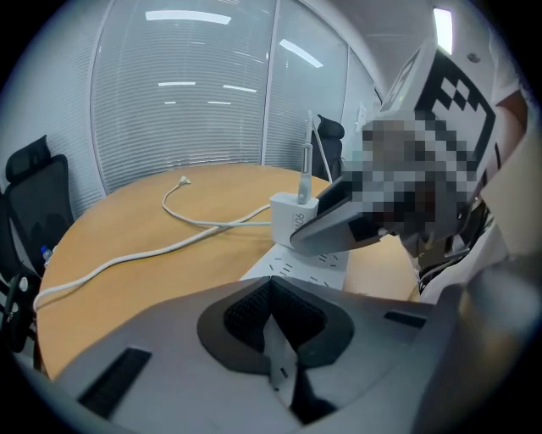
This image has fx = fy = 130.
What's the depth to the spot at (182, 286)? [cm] ~11.1 centimetres
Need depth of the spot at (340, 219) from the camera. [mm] ~85 millimetres
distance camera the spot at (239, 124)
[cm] ~72.0 centimetres
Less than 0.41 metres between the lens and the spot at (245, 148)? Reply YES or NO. NO
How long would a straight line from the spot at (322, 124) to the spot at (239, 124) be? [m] ~0.620 metres
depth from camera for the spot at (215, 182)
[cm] ~41.5 centimetres
